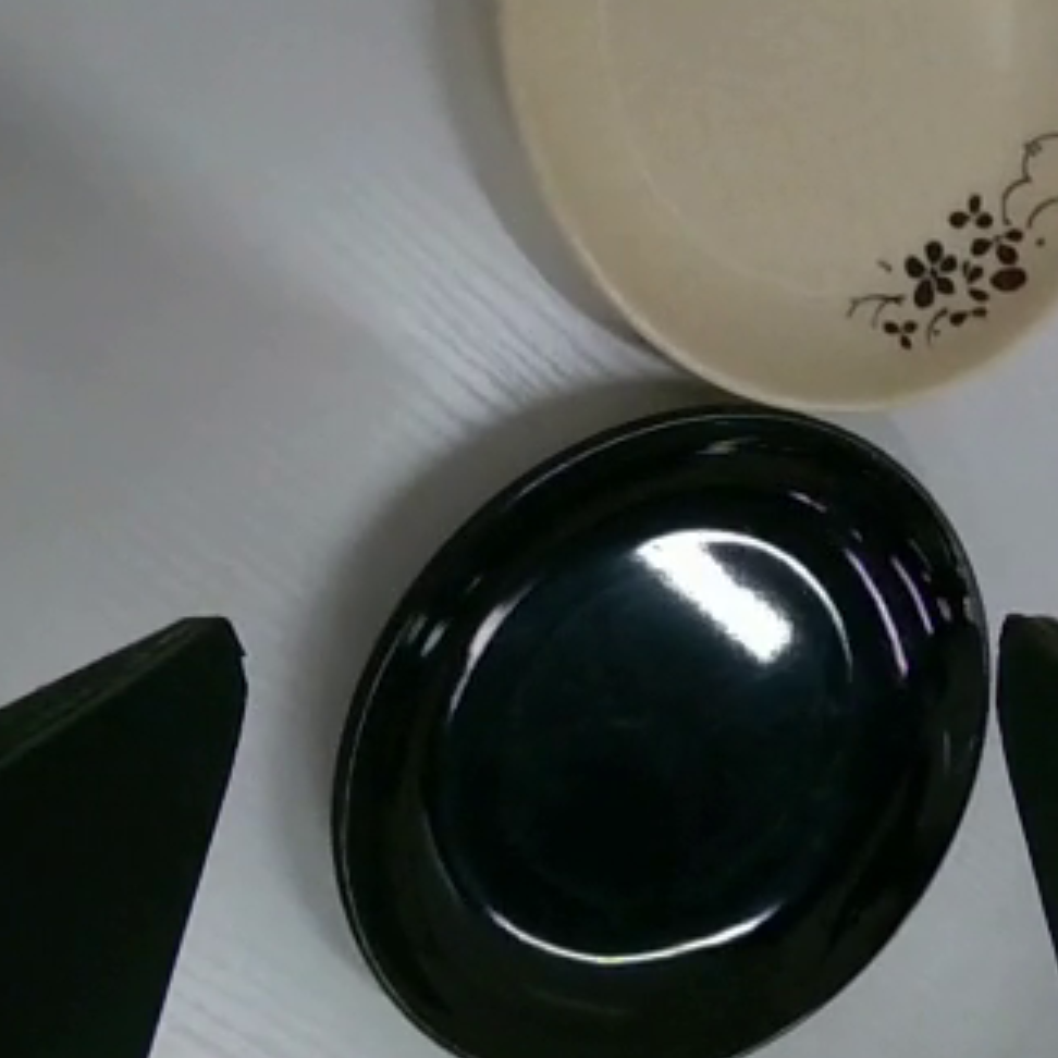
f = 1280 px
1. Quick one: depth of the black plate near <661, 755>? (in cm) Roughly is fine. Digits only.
27
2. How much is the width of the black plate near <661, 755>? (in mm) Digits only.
148
